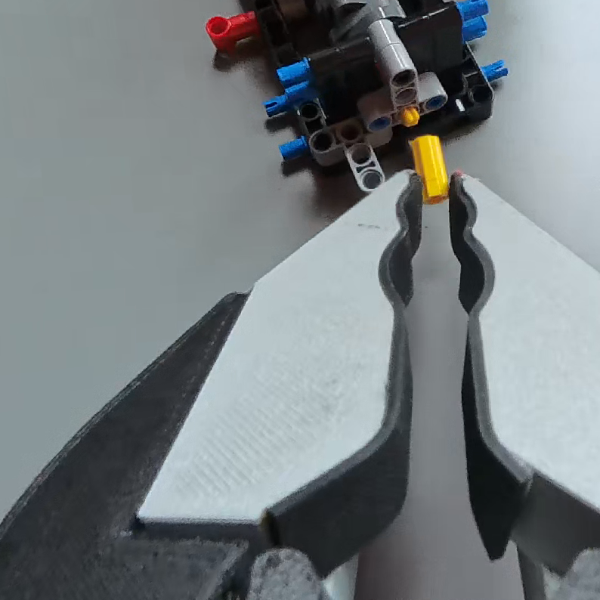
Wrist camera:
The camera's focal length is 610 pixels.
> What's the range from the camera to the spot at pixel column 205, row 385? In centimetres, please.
Its depth is about 8.6 cm.
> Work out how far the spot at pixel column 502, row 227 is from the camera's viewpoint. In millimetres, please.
107 mm, roughly.
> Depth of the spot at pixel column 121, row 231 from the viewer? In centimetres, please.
Maybe 19.2 cm.
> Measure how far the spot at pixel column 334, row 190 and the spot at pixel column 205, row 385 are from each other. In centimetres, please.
I get 10.5 cm.
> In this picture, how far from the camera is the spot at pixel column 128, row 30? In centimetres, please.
Roughly 21.4 cm from the viewpoint.
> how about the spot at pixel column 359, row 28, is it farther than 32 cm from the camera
no
